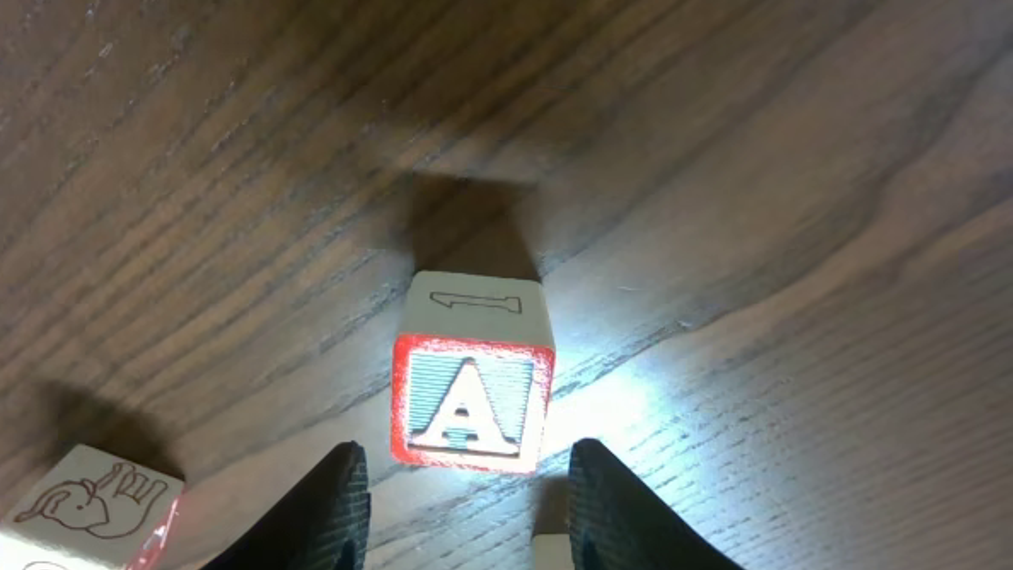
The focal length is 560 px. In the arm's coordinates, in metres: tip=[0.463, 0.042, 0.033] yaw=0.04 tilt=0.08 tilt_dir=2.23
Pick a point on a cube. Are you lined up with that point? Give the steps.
Cube: at (473, 360)
Going straight down, the gripper lands at: (464, 435)
Error right in the picture ≈ 0.002 m
Error up in the picture ≈ 0.017 m
Picture right, in the arm's axes = (cos(yaw), sin(yaw)) = (cos(0.04), sin(0.04)) = (0.999, 0.040)
Picture up, in the arm's axes = (-sin(yaw), cos(yaw)) = (-0.040, 0.999)
Move = error right · picture right + error up · picture up = 0.002 · (0.999, 0.040) + 0.017 · (-0.040, 0.999) = (0.001, 0.017) m
Goal = tip + move = (0.463, 0.042) + (0.001, 0.017) = (0.464, 0.059) m
Length of the move = √(0.001² + 0.017²) = 0.017 m
Lined up (within 0.02 m)? 0.017 < 0.02, so yes
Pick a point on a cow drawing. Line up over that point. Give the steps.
Cow drawing: at (101, 507)
Going straight down, the gripper lands at: (464, 435)
Error right in the picture ≈ -0.092 m
Error up in the picture ≈ -0.036 m
Picture right, in the arm's axes = (cos(yaw), sin(yaw)) = (cos(0.04), sin(0.04)) = (0.999, 0.040)
Picture up, in the arm's axes = (-sin(yaw), cos(yaw)) = (-0.040, 0.999)
Move = error right · picture right + error up · picture up = -0.092 · (0.999, 0.040) + (-0.036) · (-0.040, 0.999) = (-0.090, -0.040) m
Goal = tip + move = (0.463, 0.042) + (-0.090, -0.040) = (0.373, 0.002) m
Length of the move = √((-0.090)² + (-0.040)²) = 0.098 m
Lined up before moving (within 0.02 m)? 0.098 ≥ 0.02, so no
